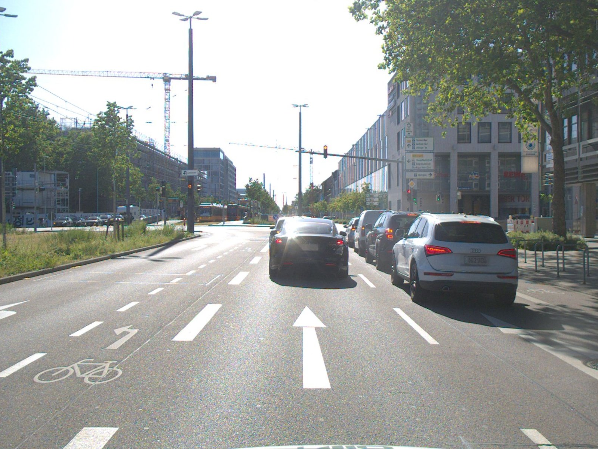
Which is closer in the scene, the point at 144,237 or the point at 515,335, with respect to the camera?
the point at 515,335

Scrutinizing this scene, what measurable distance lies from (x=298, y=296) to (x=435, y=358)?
5034 mm

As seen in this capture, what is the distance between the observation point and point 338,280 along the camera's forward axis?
47.7ft

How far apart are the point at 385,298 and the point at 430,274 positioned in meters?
1.10

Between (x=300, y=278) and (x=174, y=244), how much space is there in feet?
50.8

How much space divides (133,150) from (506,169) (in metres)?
63.1

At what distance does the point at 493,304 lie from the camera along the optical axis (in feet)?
35.7

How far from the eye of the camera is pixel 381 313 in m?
9.65

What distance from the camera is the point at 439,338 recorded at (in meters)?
7.66

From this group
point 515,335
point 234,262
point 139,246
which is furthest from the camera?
point 139,246

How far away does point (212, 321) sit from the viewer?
8579 millimetres

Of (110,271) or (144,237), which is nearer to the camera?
(110,271)

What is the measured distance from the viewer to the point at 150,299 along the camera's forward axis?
10650 millimetres

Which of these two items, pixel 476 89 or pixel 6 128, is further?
pixel 476 89

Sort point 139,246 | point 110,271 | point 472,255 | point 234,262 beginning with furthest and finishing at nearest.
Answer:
point 139,246, point 234,262, point 110,271, point 472,255

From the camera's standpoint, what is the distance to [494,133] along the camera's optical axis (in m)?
75.8

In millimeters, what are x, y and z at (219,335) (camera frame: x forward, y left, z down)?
(7692, 1006, 1337)

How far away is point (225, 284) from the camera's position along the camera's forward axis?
13089 mm

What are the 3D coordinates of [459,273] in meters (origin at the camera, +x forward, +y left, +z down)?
(10.49, -2.80, 0.82)

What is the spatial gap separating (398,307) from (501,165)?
2902 inches

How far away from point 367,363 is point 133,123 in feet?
74.5

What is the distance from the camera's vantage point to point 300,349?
6.89m

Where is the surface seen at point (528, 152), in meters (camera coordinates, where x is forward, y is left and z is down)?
(38.08, -14.60, -4.40)
